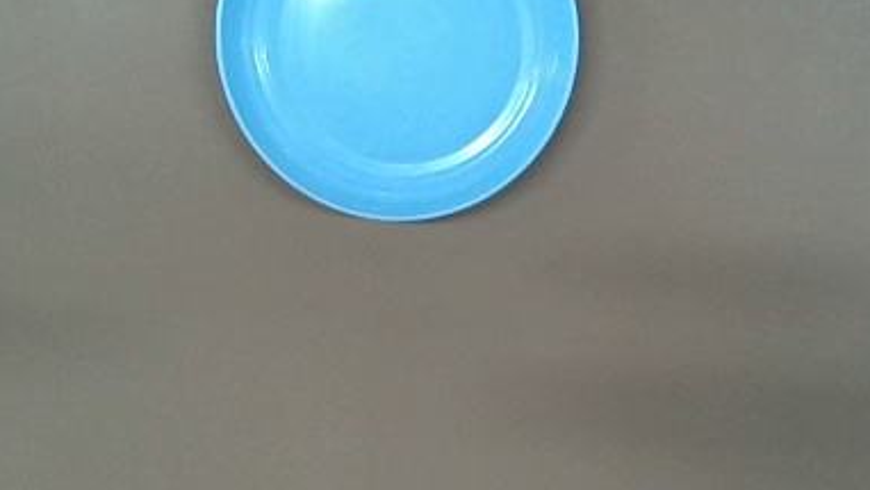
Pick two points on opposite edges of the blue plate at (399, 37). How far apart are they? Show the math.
Actual size: about 20.1 cm
Edge pixels: (215, 36), (579, 36)
Size in the image = 579 - 215 = 364 px
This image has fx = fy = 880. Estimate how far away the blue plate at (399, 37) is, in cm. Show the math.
Distance from the camera = focal length * actual size / size in the image = 880 * 20.1 / 364 = 48.6 cm
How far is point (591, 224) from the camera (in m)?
0.526
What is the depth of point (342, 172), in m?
0.508
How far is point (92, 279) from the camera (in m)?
0.533
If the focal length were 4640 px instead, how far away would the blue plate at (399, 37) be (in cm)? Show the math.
Distance from the camera = focal length * actual size / size in the image = 4640 * 20.1 / 364 = 256.2 cm
